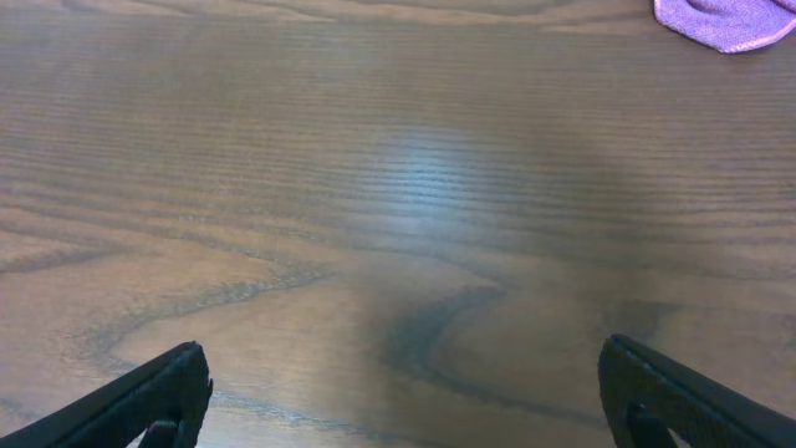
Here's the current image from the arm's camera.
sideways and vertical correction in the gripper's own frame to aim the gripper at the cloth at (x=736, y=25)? It's 0.201 m right and 0.079 m up.
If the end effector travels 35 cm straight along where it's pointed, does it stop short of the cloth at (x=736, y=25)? no
